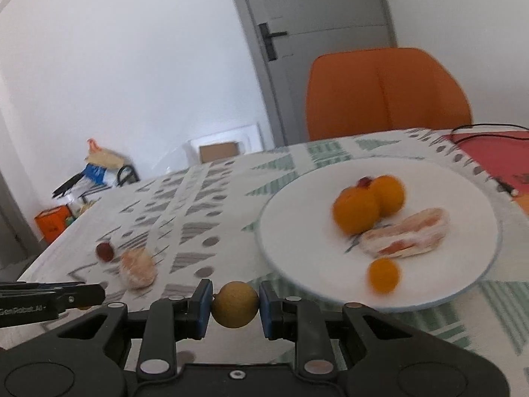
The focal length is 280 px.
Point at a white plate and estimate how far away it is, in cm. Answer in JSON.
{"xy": [301, 241], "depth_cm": 23.7}
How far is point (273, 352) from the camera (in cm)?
16.8
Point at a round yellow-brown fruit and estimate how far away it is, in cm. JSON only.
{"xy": [234, 307], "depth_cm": 11.7}
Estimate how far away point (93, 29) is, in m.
1.386
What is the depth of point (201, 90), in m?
1.584
